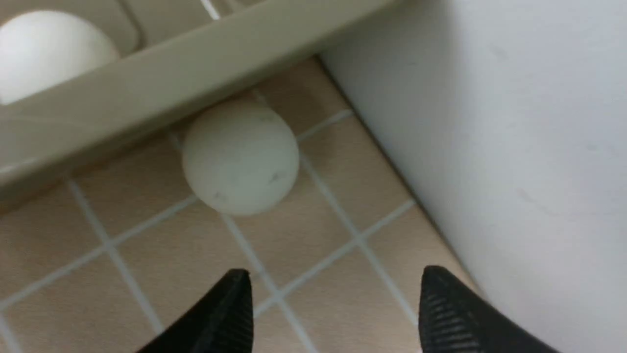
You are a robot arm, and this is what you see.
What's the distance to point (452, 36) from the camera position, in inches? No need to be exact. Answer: 5 in
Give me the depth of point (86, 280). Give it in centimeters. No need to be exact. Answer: 14 cm
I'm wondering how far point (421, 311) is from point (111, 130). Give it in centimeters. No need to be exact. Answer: 9 cm
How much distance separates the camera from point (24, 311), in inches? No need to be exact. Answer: 5 in
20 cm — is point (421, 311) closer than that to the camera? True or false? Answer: True
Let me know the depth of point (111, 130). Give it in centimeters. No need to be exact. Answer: 7 cm
